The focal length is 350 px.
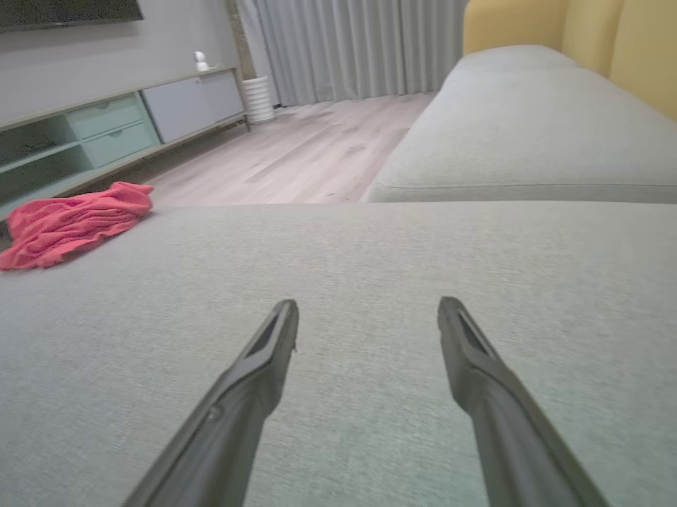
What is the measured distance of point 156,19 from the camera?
101.63 inches

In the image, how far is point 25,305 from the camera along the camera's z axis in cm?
36.8

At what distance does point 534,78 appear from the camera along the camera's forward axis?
1.049m

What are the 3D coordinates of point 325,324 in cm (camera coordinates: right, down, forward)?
(-0.9, 5.0, 24.0)

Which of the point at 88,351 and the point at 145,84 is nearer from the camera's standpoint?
the point at 88,351

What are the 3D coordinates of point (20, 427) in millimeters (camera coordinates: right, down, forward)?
(-214, 117, 229)

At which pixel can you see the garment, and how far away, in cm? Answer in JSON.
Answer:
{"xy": [70, 222], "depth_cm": 47.4}

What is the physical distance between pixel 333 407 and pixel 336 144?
2.195 meters

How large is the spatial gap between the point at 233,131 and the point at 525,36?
2389mm

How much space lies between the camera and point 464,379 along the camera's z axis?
78mm

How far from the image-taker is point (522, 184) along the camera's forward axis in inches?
19.93

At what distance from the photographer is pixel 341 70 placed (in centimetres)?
365.2

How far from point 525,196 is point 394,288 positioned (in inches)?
14.12

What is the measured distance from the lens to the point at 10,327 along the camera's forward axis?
33.5 centimetres

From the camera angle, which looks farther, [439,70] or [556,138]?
[439,70]

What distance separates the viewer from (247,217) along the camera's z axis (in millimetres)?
459

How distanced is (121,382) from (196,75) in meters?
2.775

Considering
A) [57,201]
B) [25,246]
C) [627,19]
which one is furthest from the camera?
[627,19]
